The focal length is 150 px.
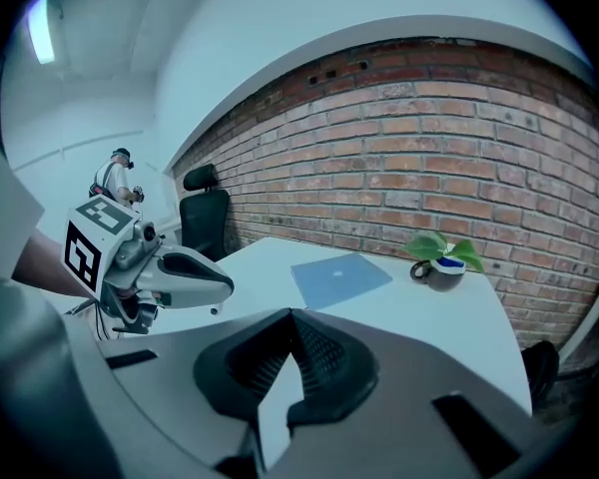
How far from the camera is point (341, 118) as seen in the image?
431 mm

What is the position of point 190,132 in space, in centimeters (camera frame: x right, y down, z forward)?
(-78.0, -77.1, 79.1)

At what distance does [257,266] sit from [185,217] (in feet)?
3.40

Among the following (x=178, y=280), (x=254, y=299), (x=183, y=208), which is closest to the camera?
(x=178, y=280)

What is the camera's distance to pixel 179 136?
92.8 centimetres

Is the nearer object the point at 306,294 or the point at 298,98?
the point at 306,294

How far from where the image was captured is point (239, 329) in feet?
0.24

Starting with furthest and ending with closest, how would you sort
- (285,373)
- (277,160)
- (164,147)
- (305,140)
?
(164,147) > (277,160) > (305,140) > (285,373)

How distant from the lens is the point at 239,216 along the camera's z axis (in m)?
0.98

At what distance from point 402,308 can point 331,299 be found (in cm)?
14.3

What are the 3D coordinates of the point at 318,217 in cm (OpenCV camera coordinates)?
(8.3, -9.5, 63.2)

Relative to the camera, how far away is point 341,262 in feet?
1.35

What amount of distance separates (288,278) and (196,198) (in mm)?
1102

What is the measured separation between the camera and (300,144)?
1.820ft

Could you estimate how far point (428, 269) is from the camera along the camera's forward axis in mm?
279

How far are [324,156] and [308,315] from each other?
0.57 m

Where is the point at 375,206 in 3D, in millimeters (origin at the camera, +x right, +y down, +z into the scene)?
(263, -114, 483)

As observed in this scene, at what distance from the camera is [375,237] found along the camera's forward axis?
20.50 inches

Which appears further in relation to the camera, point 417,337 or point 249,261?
point 249,261

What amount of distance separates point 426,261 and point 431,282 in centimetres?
5.0

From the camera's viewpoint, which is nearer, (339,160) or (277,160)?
(339,160)

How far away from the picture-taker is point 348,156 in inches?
18.64

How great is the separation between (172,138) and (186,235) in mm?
1044
